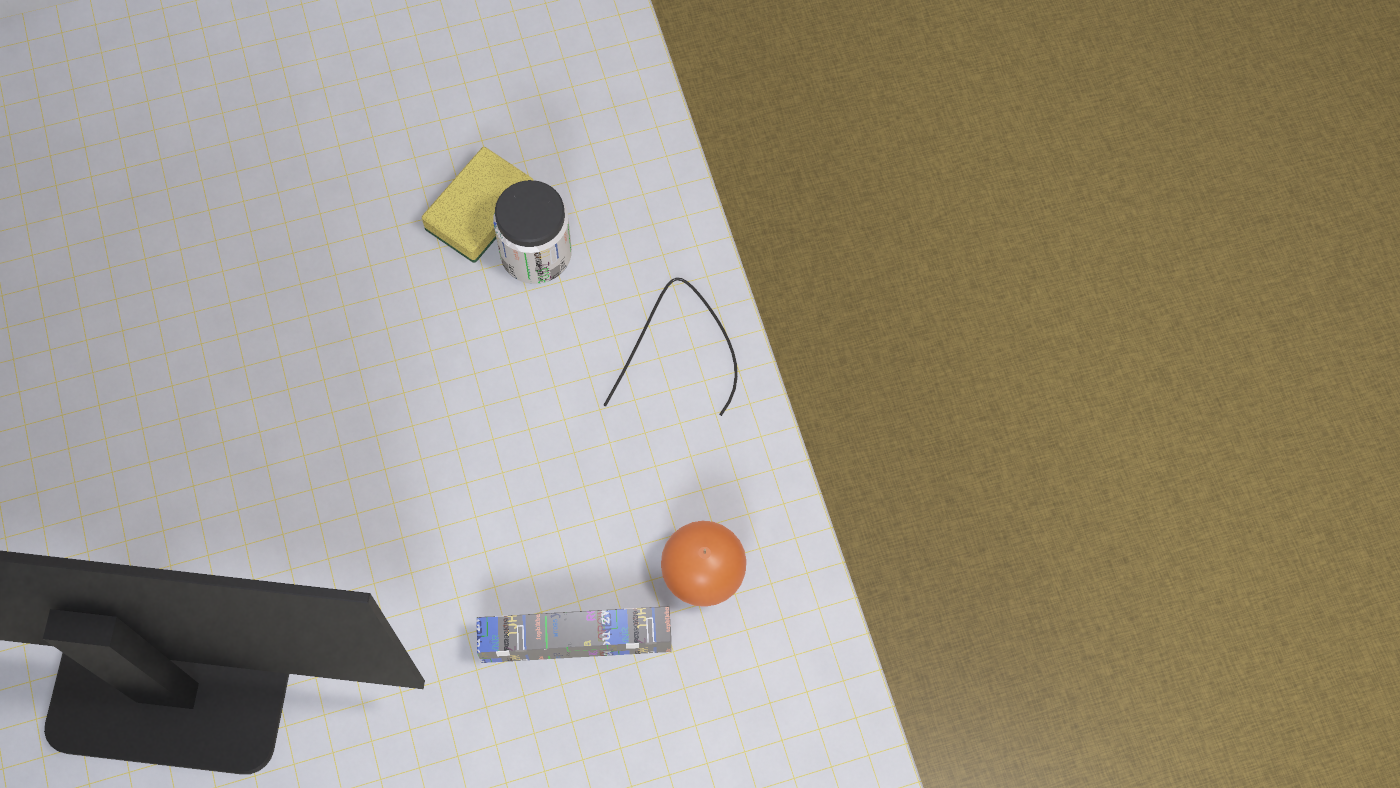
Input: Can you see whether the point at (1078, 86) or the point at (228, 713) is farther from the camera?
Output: The point at (1078, 86)
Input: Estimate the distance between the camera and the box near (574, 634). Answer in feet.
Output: Approximately 5.4ft
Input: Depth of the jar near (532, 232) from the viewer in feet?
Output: Approximately 5.7ft
